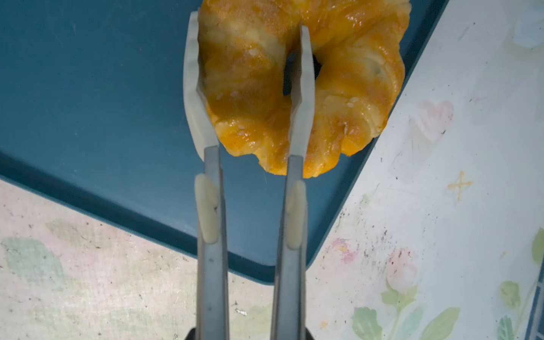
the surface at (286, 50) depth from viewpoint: 0.155 metres
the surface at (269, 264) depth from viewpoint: 0.212 metres
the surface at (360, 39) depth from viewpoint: 0.162 metres
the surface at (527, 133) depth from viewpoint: 0.268 metres
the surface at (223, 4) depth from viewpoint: 0.140 metres
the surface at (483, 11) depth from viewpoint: 0.238 metres
